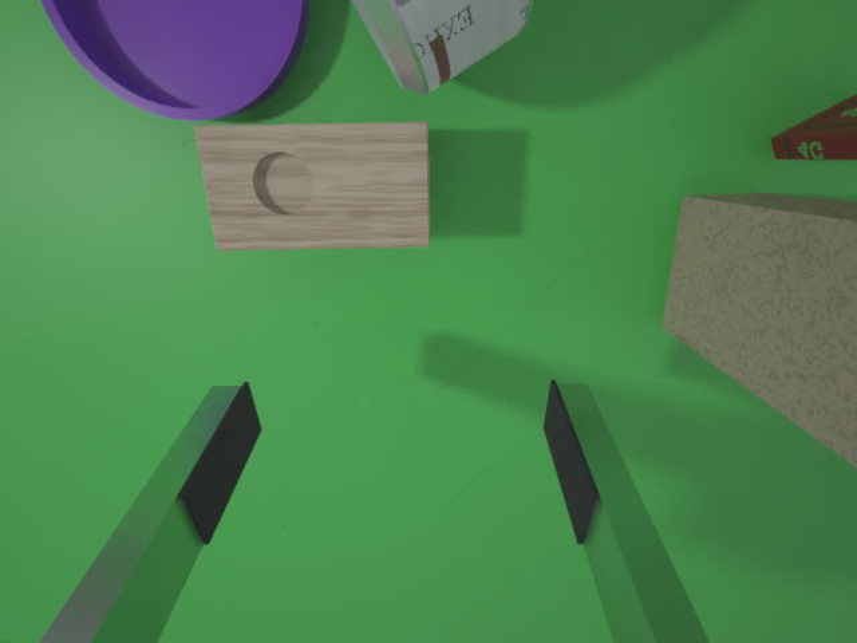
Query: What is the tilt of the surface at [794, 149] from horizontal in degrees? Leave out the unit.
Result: 90
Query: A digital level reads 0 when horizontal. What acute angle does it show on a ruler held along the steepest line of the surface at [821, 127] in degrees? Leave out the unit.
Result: 90
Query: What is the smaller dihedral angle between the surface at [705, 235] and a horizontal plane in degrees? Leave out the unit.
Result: 90
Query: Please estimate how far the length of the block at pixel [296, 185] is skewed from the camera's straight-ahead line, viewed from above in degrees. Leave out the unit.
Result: 90
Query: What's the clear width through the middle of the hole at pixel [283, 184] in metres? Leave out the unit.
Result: 0.017
